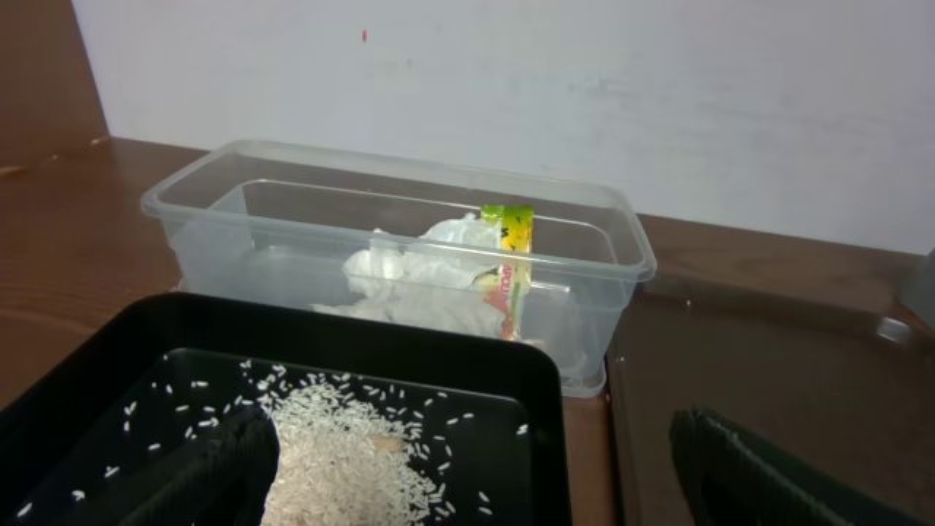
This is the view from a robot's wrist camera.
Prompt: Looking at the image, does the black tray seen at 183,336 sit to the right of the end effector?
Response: nope

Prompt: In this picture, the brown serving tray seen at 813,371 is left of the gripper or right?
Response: From what I can see, right.

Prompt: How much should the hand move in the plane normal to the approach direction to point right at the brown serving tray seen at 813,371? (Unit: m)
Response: The in-plane displacement from the gripper axis to the brown serving tray seen at 813,371 amounts to 0.275 meters right and 0.173 meters down.

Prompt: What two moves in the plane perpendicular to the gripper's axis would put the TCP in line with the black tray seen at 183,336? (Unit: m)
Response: To center the black tray seen at 183,336 on the tool axis, the gripper moves 0.195 meters left and 0.113 meters down.

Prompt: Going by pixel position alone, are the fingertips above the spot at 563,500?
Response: Yep.

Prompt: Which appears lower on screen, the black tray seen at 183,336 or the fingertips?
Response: In the camera image, the fingertips appear lower than the black tray seen at 183,336.

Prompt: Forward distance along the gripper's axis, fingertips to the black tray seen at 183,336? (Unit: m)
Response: Around 0.194 meters forward.

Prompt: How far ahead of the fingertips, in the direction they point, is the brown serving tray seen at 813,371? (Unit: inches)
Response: The brown serving tray seen at 813,371 is 9.1 inches ahead.

